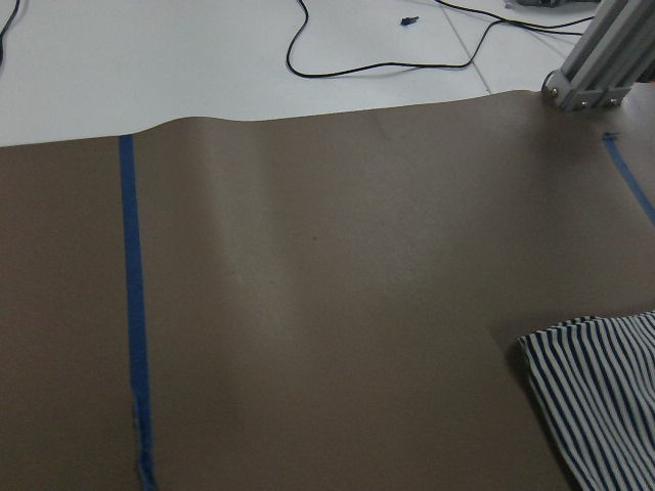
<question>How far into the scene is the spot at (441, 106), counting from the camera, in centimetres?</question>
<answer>about 41.8 centimetres</answer>
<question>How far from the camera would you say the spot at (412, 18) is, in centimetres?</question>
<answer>about 65.4 centimetres</answer>
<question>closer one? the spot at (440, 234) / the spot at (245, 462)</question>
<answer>the spot at (245, 462)</answer>
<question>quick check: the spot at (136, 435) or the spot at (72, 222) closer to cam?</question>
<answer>the spot at (136, 435)</answer>
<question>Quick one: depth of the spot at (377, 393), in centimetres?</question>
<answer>about 28.7 centimetres</answer>
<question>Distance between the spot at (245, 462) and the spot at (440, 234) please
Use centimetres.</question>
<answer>about 20.2 centimetres</answer>
